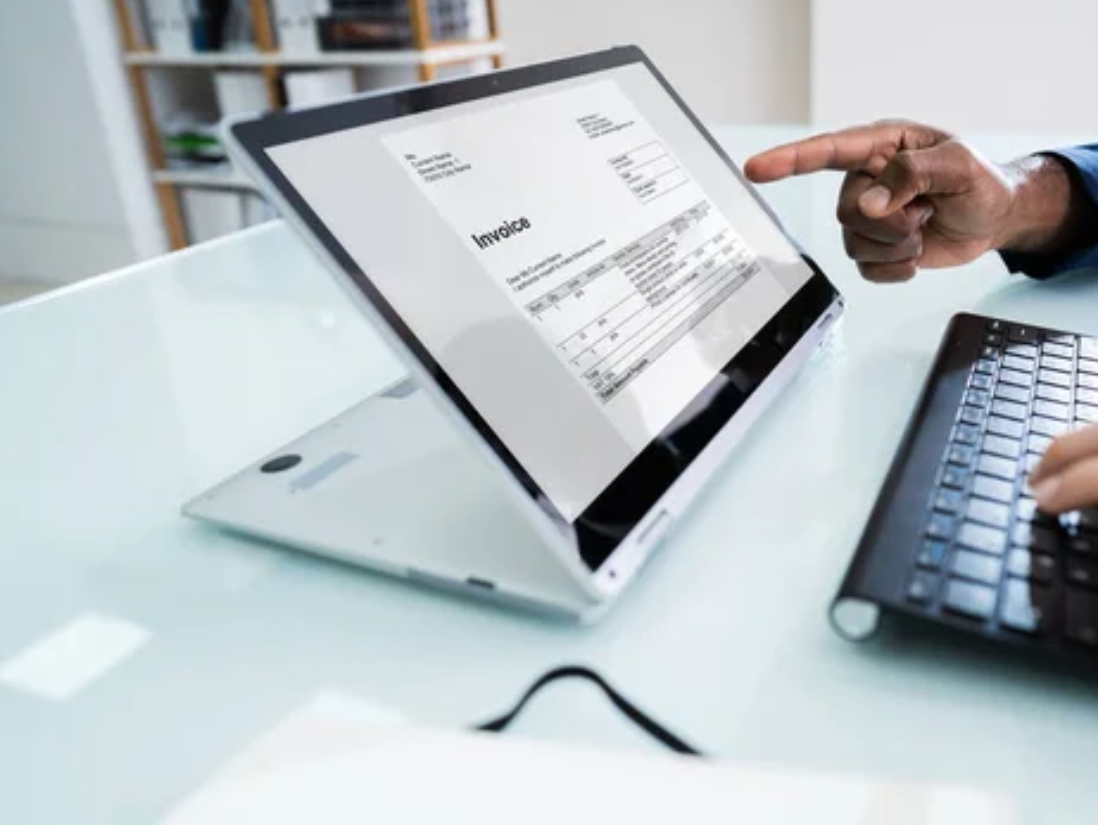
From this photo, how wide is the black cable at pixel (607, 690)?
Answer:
roughly 0.004 meters
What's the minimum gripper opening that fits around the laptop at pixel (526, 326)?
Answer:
roughly 0.280 meters
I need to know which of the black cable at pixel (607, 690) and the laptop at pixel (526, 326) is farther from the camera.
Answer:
the laptop
